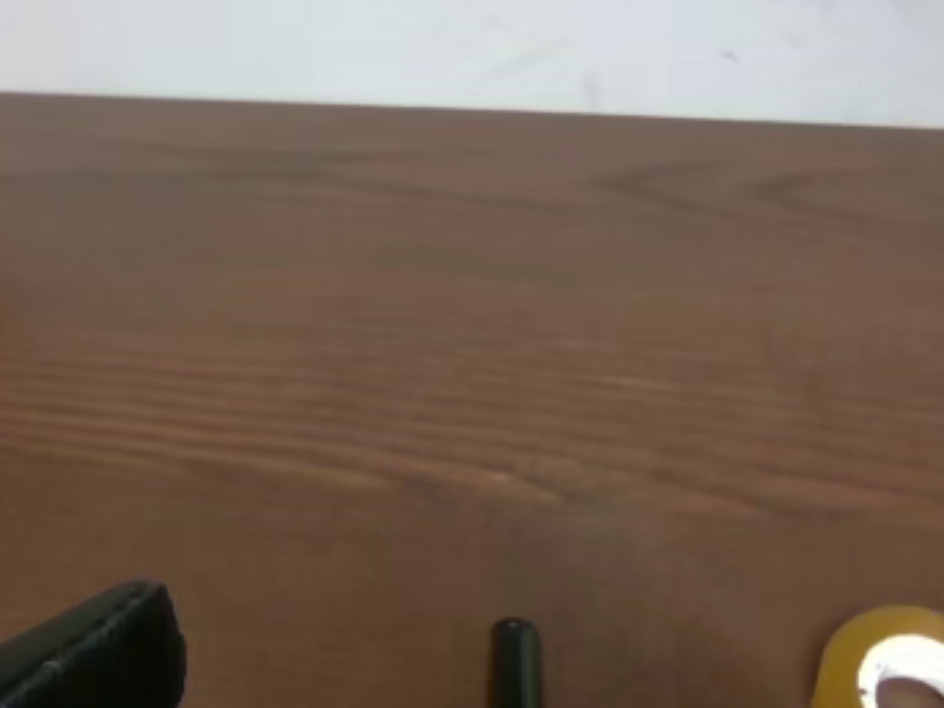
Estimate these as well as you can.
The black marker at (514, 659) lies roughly 17.0 cm from the fingertips.
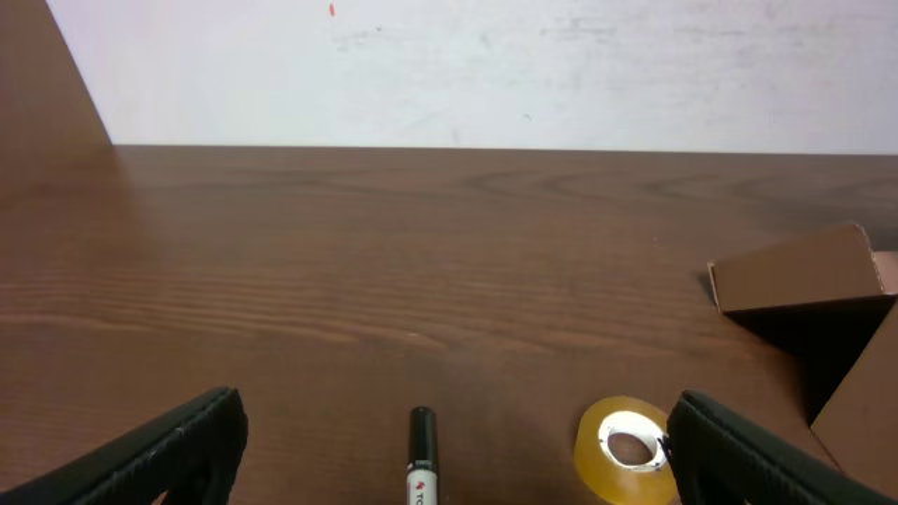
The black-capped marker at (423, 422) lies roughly 17.2 cm from the fingertips.
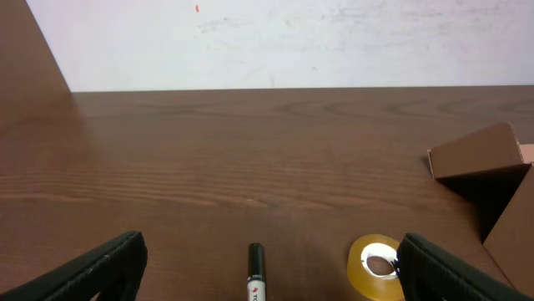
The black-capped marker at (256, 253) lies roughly 17.1 cm from the fingertips.
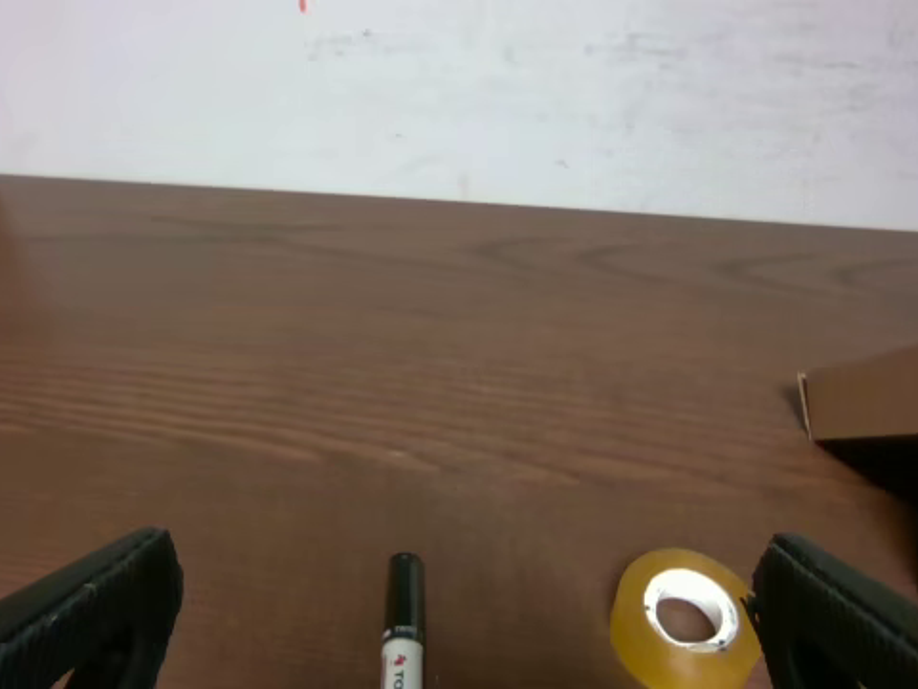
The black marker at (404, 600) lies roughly 16.4 cm from the fingertips.
